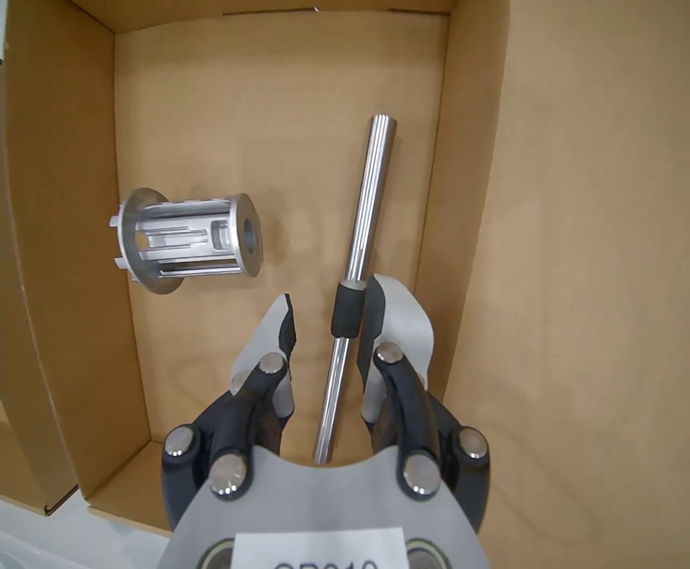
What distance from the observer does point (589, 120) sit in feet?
0.277

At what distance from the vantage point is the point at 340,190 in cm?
16.0

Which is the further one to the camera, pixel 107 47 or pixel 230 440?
pixel 107 47

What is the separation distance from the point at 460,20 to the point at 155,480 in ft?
1.176

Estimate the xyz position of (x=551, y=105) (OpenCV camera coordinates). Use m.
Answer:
(0.076, -0.065, 0.087)

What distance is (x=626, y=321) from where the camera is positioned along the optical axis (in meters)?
0.098

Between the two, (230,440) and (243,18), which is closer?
(230,440)

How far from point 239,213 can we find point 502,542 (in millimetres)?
220

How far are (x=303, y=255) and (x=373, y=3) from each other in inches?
5.74

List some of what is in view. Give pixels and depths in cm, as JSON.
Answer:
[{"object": "rod", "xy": [371, 199], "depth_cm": 14.5}]

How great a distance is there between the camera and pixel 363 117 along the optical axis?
0.150m

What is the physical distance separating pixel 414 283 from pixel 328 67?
14.1 centimetres

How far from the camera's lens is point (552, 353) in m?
0.103

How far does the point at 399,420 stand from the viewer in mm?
69

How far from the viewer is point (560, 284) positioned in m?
0.097

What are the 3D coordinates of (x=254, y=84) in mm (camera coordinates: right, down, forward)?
(-52, -120, 150)

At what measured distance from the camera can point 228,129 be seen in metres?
0.156

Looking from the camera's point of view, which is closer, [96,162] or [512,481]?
[512,481]
